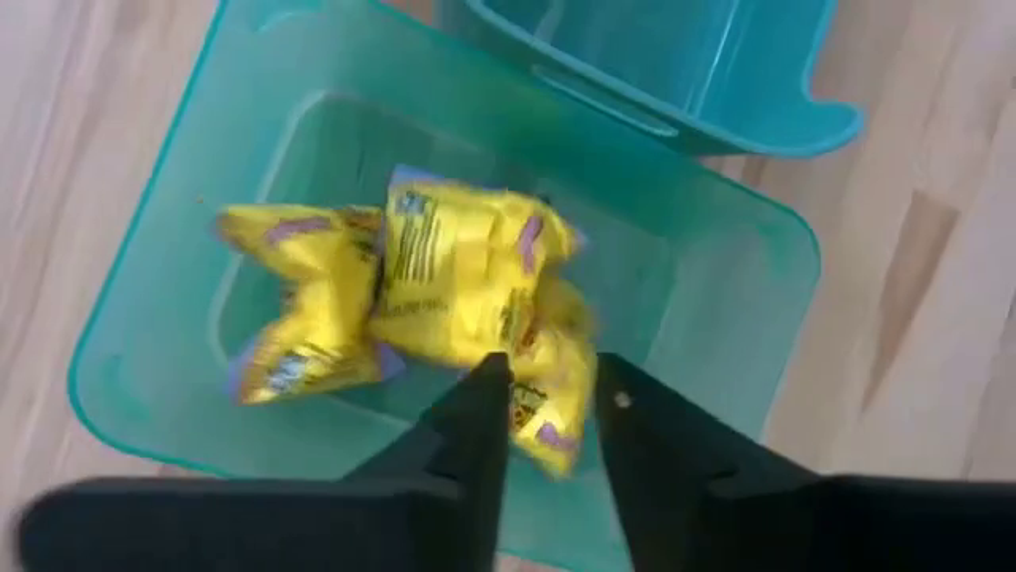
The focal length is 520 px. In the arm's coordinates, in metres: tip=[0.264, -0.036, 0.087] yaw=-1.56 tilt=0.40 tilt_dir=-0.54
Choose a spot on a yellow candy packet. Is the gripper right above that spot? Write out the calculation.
Yellow candy packet: at (311, 356)
Going straight down, the gripper lands at: (532, 363)
Offset right in the image ~ -0.057 m
Offset up in the image ~ 0.001 m
Image right, in the arm's axes = (cos(yaw), sin(yaw)) = (cos(-1.56), sin(-1.56)) = (0.011, -1.000)
Image up, in the arm's axes = (-sin(yaw), cos(yaw)) = (1.000, 0.011)
Move = offset right * image right + offset up * image up = -0.057 * (0.011, -1.000) + 0.001 * (1.000, 0.011) = (0.000, 0.057) m
Goal = tip + move = (0.264, -0.036) + (0.000, 0.057) = (0.264, 0.021) m
Length of the move = sqrt(0.000**2 + 0.057**2) = 0.057 m
Lined up (within 0.02 m)? 0.057 >= 0.02, so no
